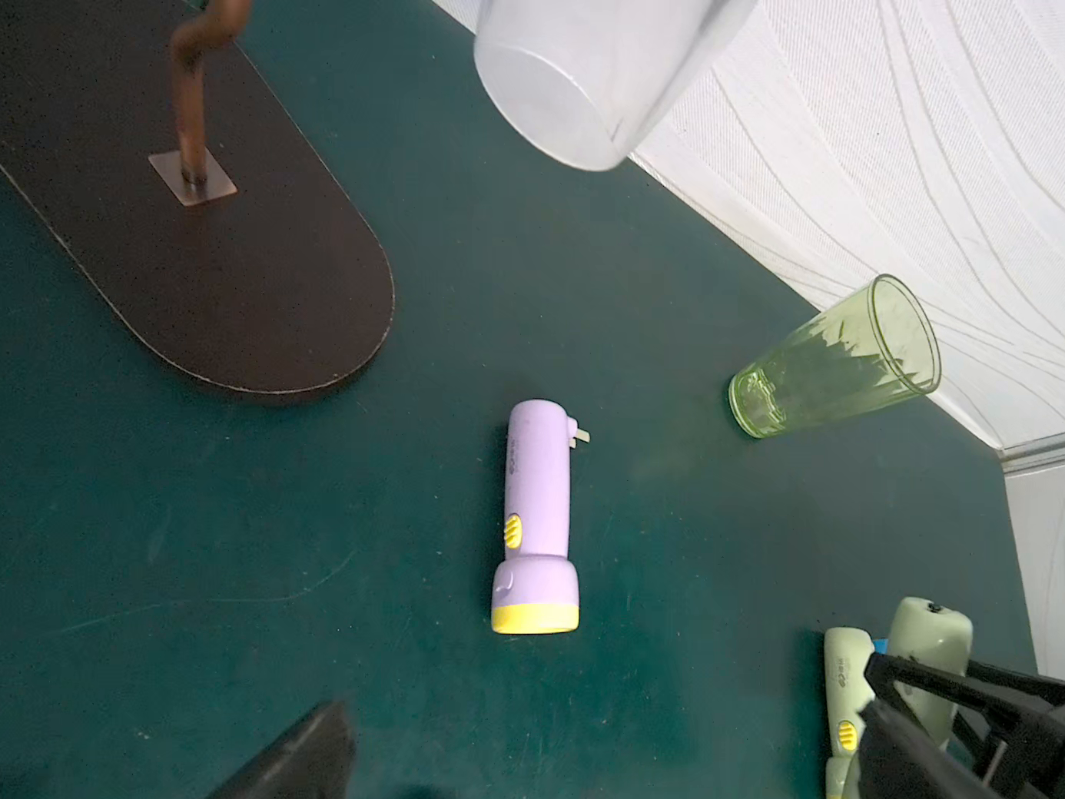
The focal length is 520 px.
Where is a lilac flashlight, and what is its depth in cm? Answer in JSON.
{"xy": [535, 584], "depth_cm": 25.9}
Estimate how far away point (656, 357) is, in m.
0.411
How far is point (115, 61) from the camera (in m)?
0.238
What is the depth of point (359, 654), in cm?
24.4
